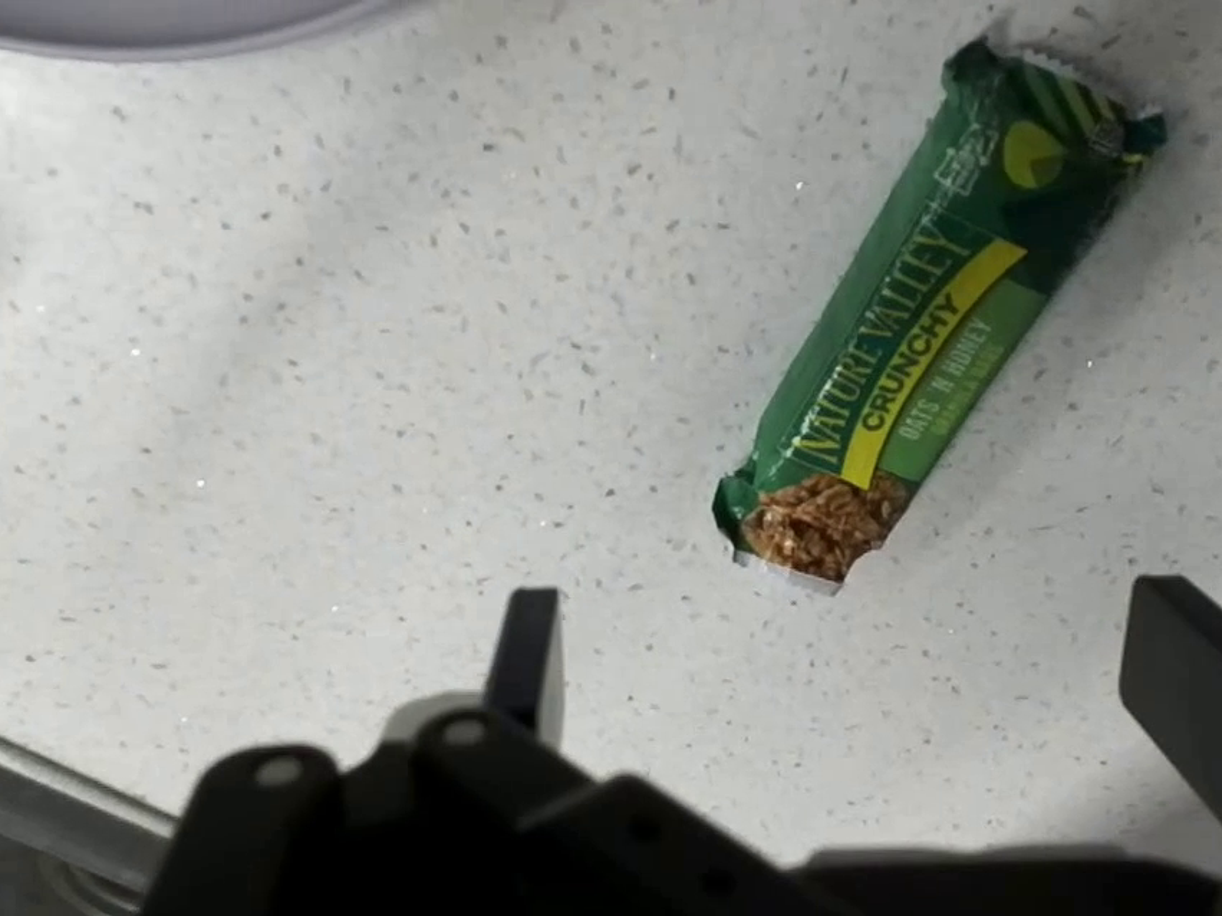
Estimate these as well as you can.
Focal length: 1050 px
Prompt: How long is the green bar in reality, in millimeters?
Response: Tip to tip, the green bar measures about 135 millimeters.

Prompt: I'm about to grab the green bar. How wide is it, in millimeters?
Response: The breadth of the green bar is about 41 millimeters.

